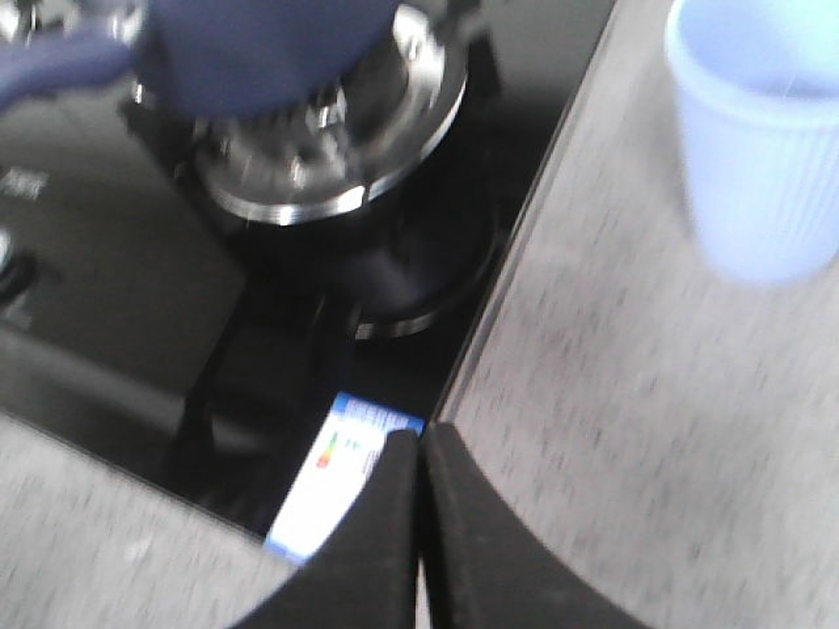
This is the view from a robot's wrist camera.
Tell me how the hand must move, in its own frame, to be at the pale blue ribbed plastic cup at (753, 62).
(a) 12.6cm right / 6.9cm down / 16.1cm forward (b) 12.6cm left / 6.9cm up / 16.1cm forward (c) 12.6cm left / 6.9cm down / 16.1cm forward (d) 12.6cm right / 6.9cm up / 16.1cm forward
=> d
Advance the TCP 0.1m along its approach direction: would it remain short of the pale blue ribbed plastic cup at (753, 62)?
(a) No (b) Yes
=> b
